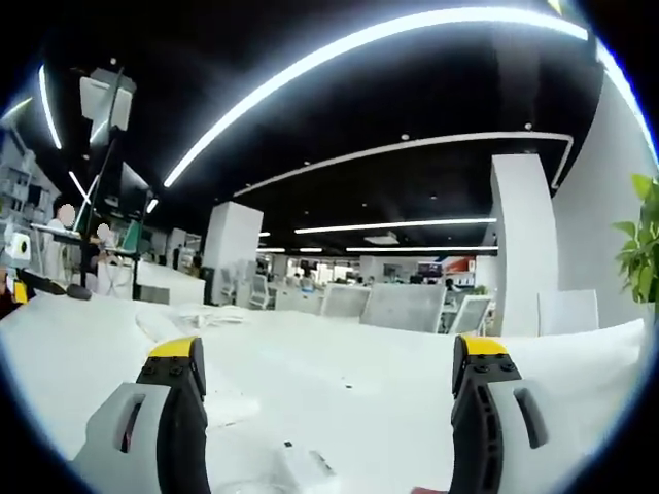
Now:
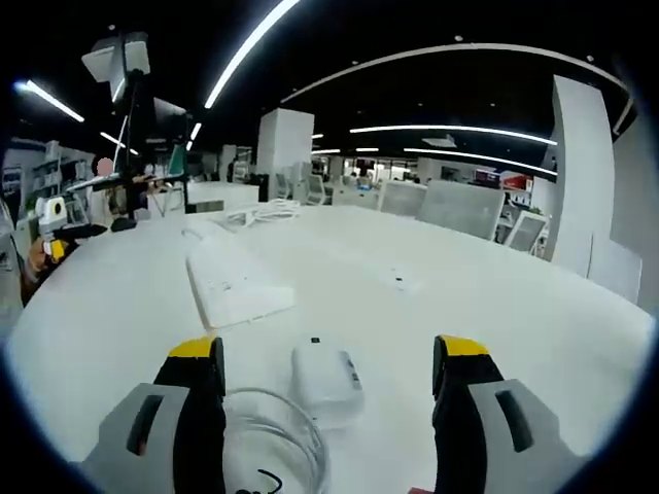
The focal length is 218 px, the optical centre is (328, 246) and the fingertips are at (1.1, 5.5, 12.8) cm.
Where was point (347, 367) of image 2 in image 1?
[320, 461]
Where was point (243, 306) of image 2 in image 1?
[215, 414]
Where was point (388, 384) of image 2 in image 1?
[355, 471]
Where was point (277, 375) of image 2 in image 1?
[258, 470]
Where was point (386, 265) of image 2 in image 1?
[337, 373]
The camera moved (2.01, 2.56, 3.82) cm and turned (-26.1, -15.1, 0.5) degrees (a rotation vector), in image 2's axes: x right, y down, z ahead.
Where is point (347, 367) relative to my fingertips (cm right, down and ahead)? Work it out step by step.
In image 1: (320, 461)
Lens distortion: too large to triangulate
Estimated depth ≈ 11.0 cm
Right of the camera ≈ 1.1 cm
Down from the camera ≈ 6.8 cm
Offset = (right, down, depth) − fingertips = (1.1, 6.8, 11.0) − (1.1, 5.5, 12.8) = (0.0, 1.3, -1.8) cm
Between the fingers? maybe
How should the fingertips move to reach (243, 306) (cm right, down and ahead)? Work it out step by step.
In image 1: (215, 414)
Lens distortion: too large to triangulate
Estimated depth ≈ 18.8 cm
Right of the camera ≈ -7.9 cm
Down from the camera ≈ 5.6 cm
Offset = (right, down, depth) − fingertips = (-7.9, 5.6, 18.8) − (1.1, 5.5, 12.8) = (-9.0, 0.1, 6.0) cm
Between the fingers? no
